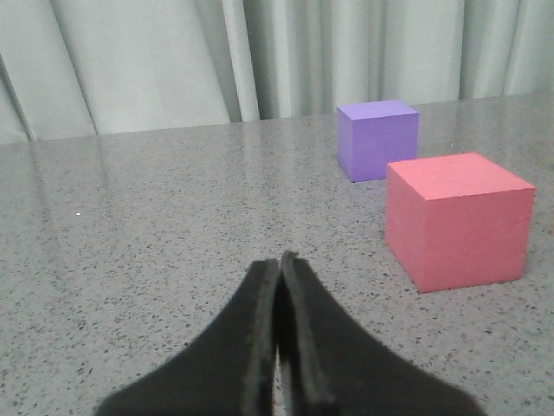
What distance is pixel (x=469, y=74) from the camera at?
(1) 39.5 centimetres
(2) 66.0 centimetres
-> 2
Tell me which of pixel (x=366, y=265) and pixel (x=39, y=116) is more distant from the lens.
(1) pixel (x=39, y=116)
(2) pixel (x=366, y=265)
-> 1
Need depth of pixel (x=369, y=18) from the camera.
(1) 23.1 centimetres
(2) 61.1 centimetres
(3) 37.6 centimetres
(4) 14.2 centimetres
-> 2
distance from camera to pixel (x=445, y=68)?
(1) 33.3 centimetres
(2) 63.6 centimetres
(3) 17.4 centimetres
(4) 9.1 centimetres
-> 2
